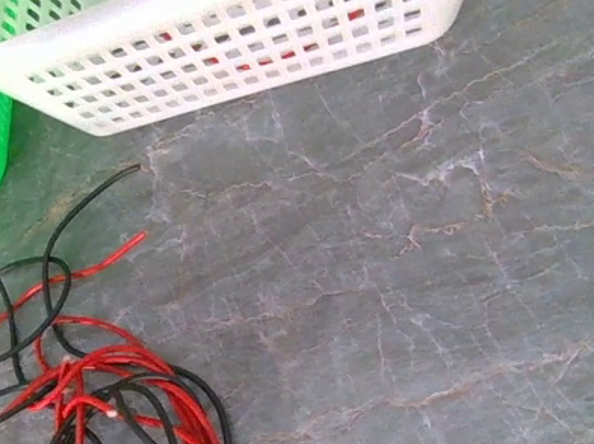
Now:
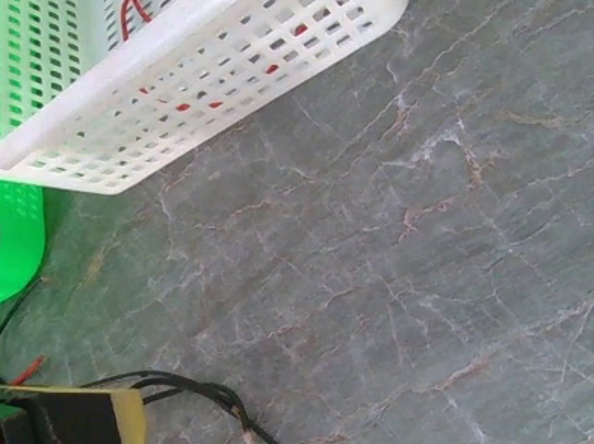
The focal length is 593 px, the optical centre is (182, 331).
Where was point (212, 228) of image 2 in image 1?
[202, 197]
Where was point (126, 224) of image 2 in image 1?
[104, 171]
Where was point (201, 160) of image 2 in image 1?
[202, 124]
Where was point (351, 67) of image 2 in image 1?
[380, 70]
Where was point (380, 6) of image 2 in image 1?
[434, 16]
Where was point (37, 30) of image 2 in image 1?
out of view
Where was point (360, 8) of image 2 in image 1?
[418, 11]
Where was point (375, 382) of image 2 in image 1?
[352, 388]
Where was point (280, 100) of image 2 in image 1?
[299, 84]
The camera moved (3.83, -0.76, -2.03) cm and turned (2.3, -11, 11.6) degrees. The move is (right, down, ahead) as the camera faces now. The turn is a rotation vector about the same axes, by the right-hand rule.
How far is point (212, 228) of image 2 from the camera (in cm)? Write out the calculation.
In image 1: (202, 197)
Lens distortion: small
Corrected for the turn = (202, 197) rotated by (-2.3, 11, -11.6) degrees = (291, 206)
Parallax in x = 291 - 212 = 79 px
Pixels from centre = 291 - 182 = 109 px
Depth = (focal length · move right - pixels from centre · move ahead) / parallax = (593 · 3.83 - 109 · (-2.03)) / 79 = (2271.19 - (-221.27)) / 79 = 2492.46 / 79 = 31.6 cm
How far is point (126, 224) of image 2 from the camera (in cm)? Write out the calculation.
In image 1: (104, 171)
Lens distortion: small
Corrected for the turn = (104, 171) rotated by (-2.3, 11, -11.6) degrees = (190, 205)
Parallax in x = 190 - 126 = 64 px
Pixels from centre = 190 - 182 = 8 px
Depth = (focal length · move right - pixels from centre · move ahead) / parallax = (593 · 3.83 - 8 · (-2.03)) / 64 = (2271.19 - (-16.24)) / 64 = 2287.43 / 64 = 35.7 cm
